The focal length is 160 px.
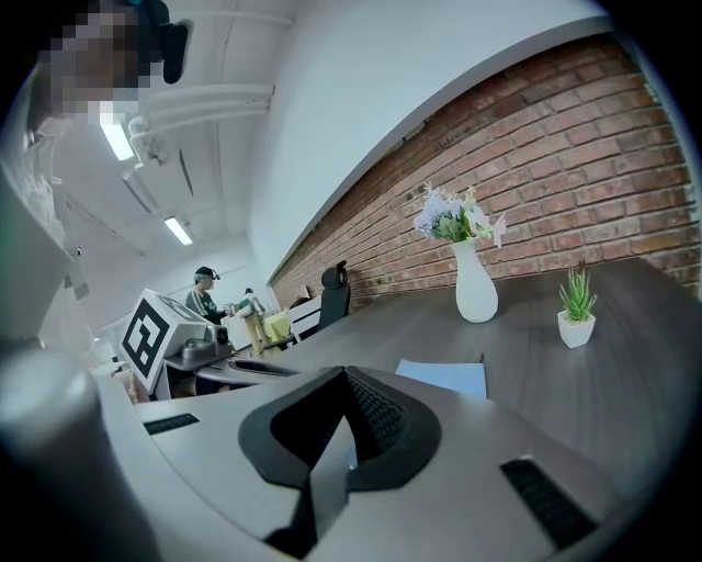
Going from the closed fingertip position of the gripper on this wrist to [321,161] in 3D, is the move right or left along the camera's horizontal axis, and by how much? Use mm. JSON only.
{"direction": "left", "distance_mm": 148}

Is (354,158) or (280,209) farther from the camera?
(280,209)

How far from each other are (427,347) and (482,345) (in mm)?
121

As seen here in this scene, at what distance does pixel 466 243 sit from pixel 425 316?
0.274 metres

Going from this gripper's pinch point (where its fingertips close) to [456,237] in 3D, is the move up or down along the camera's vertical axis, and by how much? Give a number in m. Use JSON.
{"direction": "up", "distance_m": 0.159}

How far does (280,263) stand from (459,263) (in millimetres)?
2264

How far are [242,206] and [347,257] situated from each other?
3155mm

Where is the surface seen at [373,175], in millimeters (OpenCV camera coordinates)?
(133, -581, 771)

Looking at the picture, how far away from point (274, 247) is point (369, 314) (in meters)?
1.854

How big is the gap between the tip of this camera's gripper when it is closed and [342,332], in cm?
58.0

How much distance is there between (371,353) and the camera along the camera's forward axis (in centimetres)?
42.7

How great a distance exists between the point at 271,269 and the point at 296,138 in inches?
84.59

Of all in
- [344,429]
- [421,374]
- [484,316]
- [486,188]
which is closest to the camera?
[344,429]

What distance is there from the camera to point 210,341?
0.444 ft

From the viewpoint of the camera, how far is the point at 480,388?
7.03 inches

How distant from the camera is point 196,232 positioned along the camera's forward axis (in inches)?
113.49

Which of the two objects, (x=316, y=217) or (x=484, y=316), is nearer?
(x=484, y=316)

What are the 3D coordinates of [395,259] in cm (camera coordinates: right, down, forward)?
(25.6, -14.1, 87.2)

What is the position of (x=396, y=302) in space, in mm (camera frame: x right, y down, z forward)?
(232, 80, 774)

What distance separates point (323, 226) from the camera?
1.310m

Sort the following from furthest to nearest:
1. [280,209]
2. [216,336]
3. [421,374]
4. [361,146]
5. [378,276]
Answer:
[280,209], [378,276], [361,146], [421,374], [216,336]

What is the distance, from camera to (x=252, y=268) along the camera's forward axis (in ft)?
12.546

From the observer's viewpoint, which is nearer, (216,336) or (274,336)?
(216,336)

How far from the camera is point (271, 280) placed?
342.7 centimetres

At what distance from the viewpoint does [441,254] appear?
2.177 ft

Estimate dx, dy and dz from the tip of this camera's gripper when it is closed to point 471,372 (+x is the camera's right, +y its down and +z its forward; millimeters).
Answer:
(207, 89, 108)

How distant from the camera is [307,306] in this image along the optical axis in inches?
55.96
